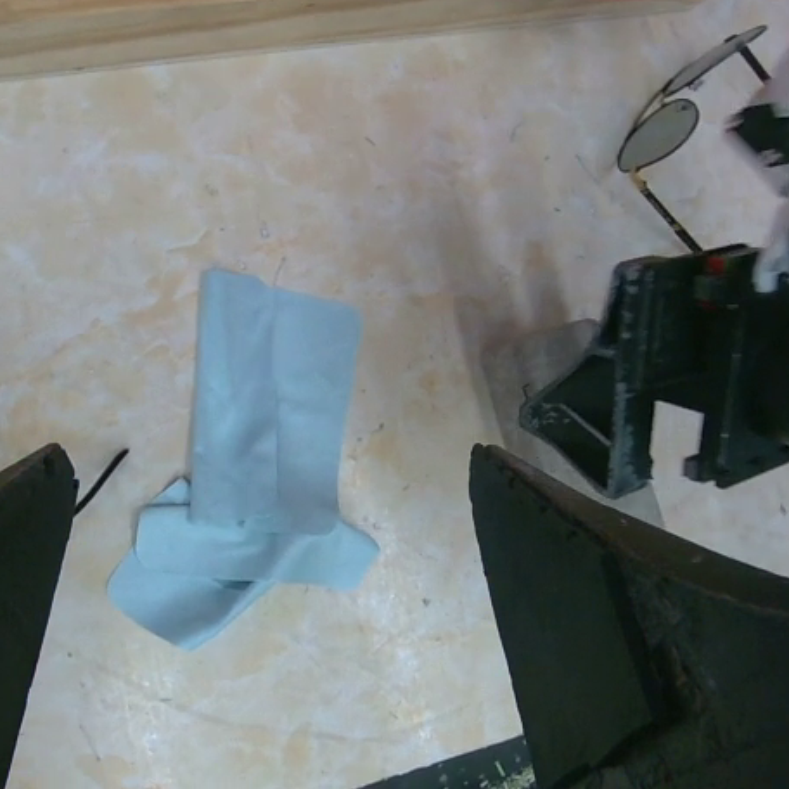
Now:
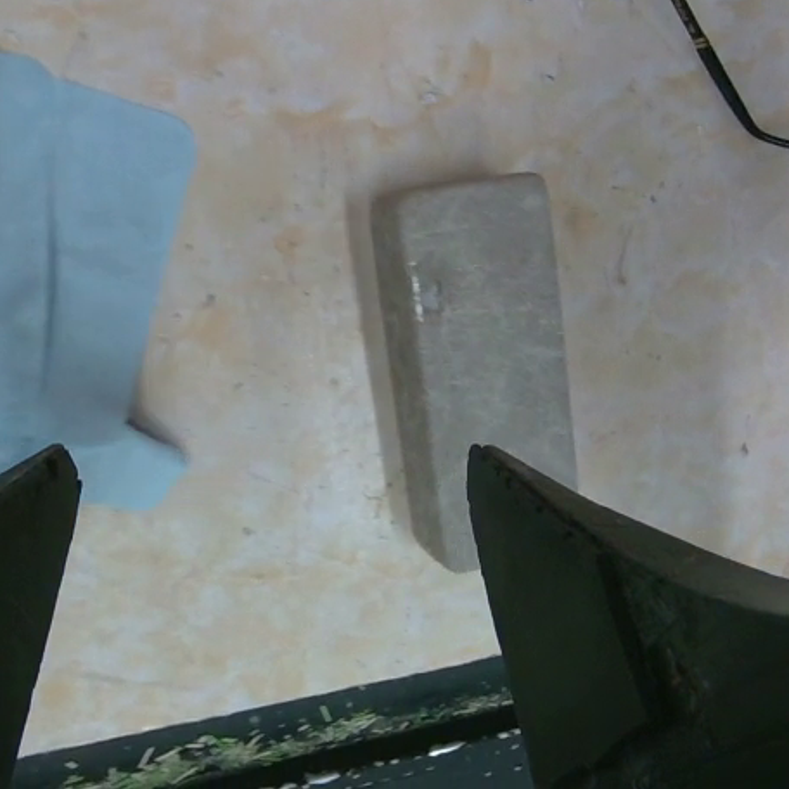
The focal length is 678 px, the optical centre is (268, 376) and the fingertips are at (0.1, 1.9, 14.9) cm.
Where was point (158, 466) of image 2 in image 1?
[358, 552]
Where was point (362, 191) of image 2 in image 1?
[472, 343]
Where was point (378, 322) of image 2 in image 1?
[497, 434]
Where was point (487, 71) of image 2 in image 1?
[540, 257]
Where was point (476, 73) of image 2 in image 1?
[533, 259]
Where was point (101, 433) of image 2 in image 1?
[319, 528]
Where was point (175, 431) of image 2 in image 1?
[367, 525]
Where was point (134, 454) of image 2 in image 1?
[342, 543]
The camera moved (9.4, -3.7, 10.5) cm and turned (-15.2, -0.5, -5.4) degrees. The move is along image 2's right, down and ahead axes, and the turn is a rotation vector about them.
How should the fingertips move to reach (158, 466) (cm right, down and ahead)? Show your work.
Match in image 1: (358, 552)
Lens distortion: small
Without the rotation = (358, 552) rotated by (15.2, 0.5, 5.4) degrees = (353, 376)
Shift in x = 353 - 158 = 195 px
Pixels from centre = 353 - 268 = 85 px
Depth = (focal length × move right - pixels from centre × move ahead) / shift = (678 × 9.4 - 85 × 10.5) / 195 = (6373.2 - 892.5) / 195 = 5480.7 / 195 = 28.1 cm
Right of the camera = (x - centre x) × depth / focal length = (158 - 268) × 28.1 / 678 = -4.6 cm
Down from the camera = (y - centre y) × depth / focal length = (466 - 376) × 28.1 / 678 = 3.7 cm
Offset = (right, down, depth) - fingertips = (-4.6, 3.7, 28.1) - (0.1, 1.9, 14.9) = (-4.7, 1.8, 13.2) cm
Between the fingers? no
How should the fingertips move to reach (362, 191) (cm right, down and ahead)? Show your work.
Match in image 1: (472, 343)
Lens distortion: small
Without the rotation = (472, 343) rotated by (15.2, 0.5, 5.4) degrees = (499, 177)
Shift in x = 499 - 362 = 137 px
Pixels from centre = 499 - 268 = 231 px
Depth = (focal length × move right - pixels from centre × move ahead) / shift = (678 × 9.4 - 231 × 10.5) / 137 = (6373.2 - 2425.5) / 137 = 3947.7 / 137 = 28.8 cm
Right of the camera = (x - centre x) × depth / focal length = (362 - 268) × 28.8 / 678 = 4.0 cm
Down from the camera = (y - centre y) × depth / focal length = (191 - 376) × 28.8 / 678 = -7.9 cm
Offset = (right, down, depth) - fingertips = (4.0, -7.9, 28.8) - (0.1, 1.9, 14.9) = (3.9, -9.8, 13.9) cm
Between the fingers? no
